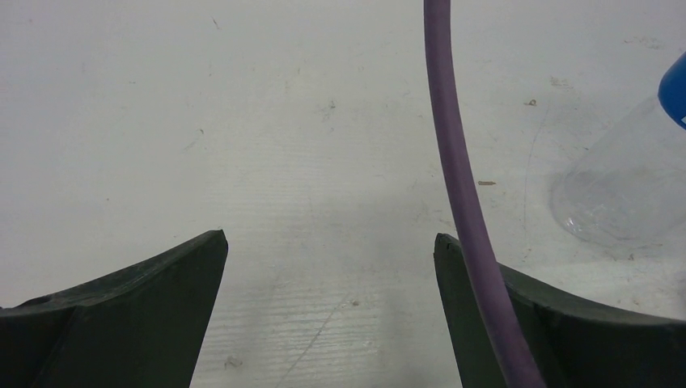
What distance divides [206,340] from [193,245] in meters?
0.09

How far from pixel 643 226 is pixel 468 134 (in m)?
0.12

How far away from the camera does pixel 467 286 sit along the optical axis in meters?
0.11

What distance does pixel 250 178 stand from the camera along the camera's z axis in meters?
0.23

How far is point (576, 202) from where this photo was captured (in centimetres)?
21.3

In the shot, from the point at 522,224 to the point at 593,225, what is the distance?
0.04 m

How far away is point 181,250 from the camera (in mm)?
117

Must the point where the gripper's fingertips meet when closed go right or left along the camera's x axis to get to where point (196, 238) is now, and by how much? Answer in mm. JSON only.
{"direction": "left", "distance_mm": 50}

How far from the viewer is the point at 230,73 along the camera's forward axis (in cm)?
27.3

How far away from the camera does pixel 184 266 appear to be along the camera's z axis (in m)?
0.11

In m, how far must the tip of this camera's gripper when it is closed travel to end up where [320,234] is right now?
0.07

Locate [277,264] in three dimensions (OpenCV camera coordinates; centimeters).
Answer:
(-3.7, 3.9, 20.6)

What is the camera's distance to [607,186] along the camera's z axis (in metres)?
0.19

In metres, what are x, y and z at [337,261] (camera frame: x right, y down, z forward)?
(-0.002, 0.038, 0.209)

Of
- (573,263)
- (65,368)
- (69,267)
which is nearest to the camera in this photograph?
(65,368)

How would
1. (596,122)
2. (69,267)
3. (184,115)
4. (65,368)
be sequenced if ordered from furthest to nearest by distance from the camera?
1. (596,122)
2. (184,115)
3. (69,267)
4. (65,368)

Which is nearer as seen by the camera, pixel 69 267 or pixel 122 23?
pixel 69 267

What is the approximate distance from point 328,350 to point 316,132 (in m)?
0.14

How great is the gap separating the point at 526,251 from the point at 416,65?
0.558 feet

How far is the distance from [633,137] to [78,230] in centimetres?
30.6

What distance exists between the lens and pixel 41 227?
0.674 ft

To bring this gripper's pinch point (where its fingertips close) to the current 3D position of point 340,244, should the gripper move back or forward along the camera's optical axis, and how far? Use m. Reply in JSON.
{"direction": "forward", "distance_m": 0.065}

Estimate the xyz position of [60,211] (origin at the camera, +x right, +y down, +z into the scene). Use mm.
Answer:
(-171, 8, 211)

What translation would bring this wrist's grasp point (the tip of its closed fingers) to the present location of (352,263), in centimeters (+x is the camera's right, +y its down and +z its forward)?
(1.2, 2.2, 6.0)

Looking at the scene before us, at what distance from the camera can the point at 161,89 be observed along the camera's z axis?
0.854 feet

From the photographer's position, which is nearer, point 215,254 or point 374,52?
point 215,254
